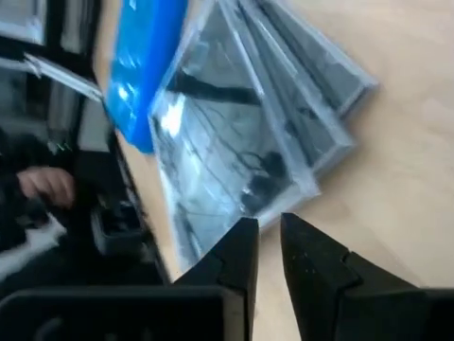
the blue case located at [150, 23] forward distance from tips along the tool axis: 9 inches
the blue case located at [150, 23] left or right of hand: left
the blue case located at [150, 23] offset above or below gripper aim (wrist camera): 3 inches up
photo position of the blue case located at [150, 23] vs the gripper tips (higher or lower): higher
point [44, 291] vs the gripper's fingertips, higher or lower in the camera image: lower
